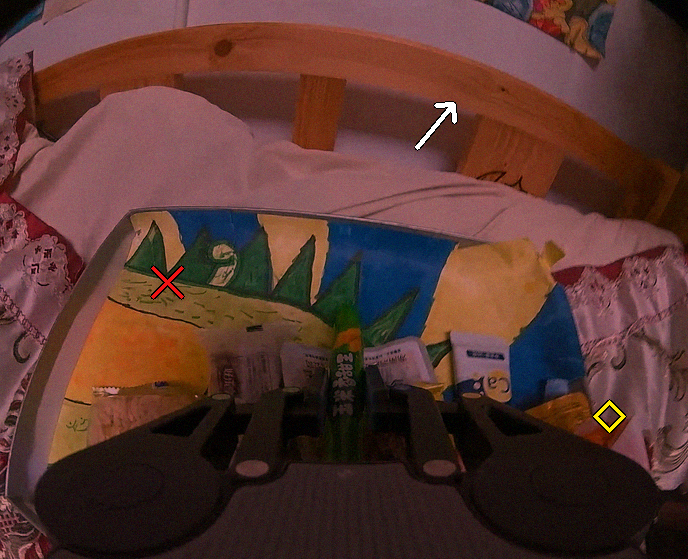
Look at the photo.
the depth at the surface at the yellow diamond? ~17.3 centimeters.
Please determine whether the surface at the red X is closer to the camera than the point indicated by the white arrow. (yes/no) Yes.
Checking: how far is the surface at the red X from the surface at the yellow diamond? ~36.1 centimeters.
